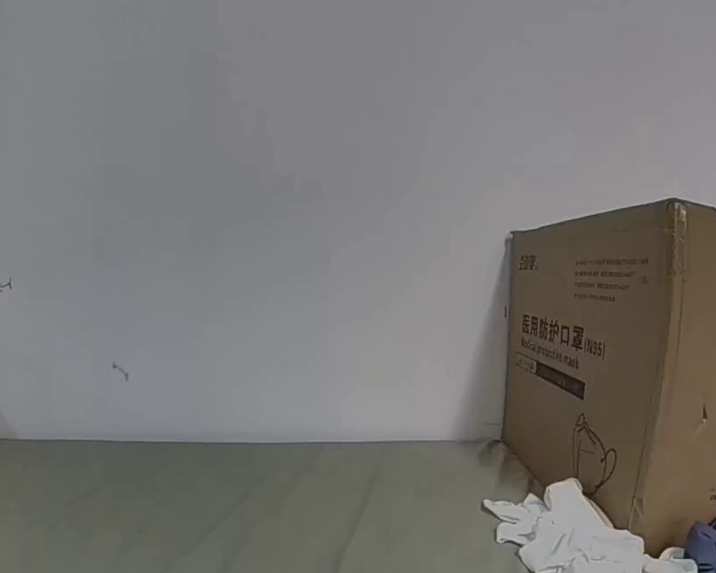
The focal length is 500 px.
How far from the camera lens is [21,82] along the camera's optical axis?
1.081 m

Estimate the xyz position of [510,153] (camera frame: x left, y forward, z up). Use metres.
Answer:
(-0.353, 1.132, 0.326)

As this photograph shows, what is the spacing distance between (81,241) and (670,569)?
4.286ft

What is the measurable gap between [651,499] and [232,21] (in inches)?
50.42

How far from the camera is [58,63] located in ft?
3.559

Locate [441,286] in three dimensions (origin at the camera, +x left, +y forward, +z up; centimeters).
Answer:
(-19.0, 113.3, 0.2)

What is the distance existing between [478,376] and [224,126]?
32.81 inches

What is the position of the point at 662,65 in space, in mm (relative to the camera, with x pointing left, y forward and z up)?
(-813, 1145, 655)

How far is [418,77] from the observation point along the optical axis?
3.675ft

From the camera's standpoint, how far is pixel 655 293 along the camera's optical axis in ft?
1.820

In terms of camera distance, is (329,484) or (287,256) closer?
(329,484)

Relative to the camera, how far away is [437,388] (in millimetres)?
1136

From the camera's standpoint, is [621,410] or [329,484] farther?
[329,484]

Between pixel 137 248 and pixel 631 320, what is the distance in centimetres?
102.0

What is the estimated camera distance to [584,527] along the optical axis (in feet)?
1.866

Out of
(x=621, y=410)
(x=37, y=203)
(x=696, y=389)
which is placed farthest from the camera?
(x=37, y=203)

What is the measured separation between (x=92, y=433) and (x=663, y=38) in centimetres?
185.3

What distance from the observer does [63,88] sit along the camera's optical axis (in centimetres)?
108.7

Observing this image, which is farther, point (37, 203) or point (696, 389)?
point (37, 203)

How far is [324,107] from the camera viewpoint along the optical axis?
111.4 cm

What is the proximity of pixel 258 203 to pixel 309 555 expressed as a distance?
768 mm

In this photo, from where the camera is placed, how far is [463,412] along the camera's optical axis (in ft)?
3.735

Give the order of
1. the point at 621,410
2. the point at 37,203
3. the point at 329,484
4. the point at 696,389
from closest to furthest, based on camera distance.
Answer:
the point at 696,389 < the point at 621,410 < the point at 329,484 < the point at 37,203
